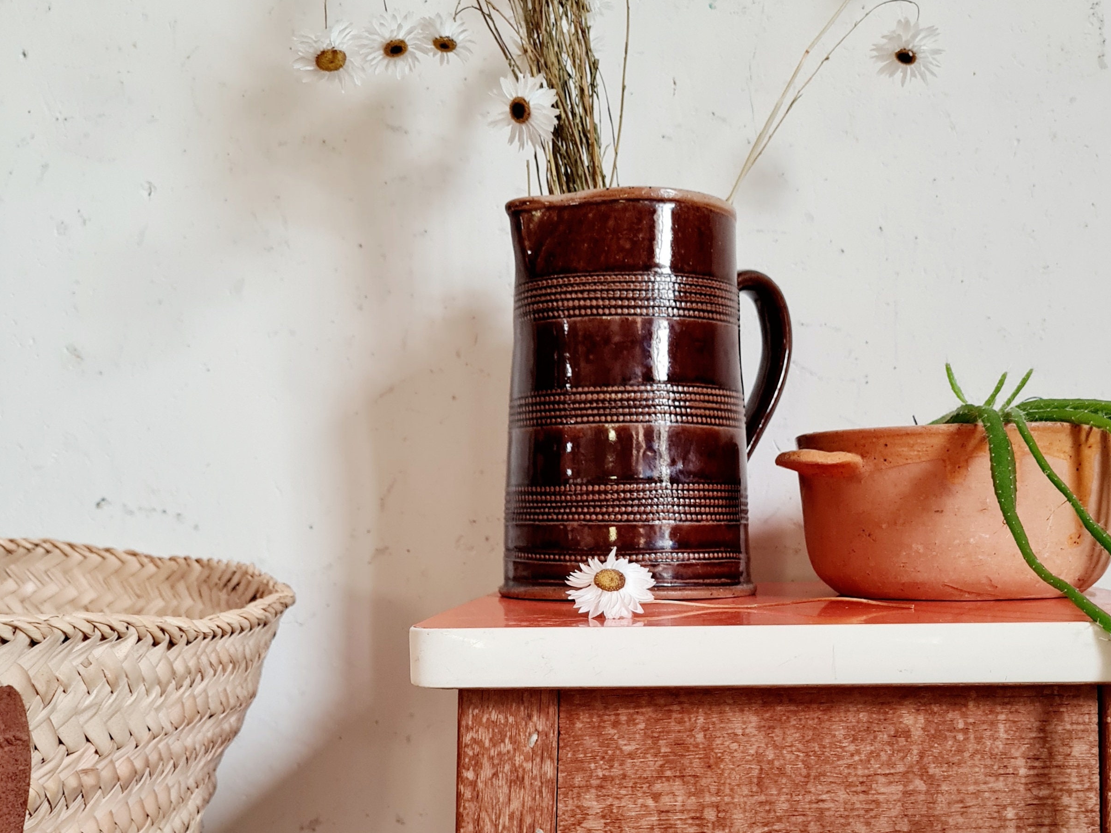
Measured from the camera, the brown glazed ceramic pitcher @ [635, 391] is 664 millimeters away.
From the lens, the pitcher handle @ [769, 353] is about 747 millimeters away.
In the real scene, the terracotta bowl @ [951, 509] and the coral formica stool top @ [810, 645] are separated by 108 millimeters, point to point.
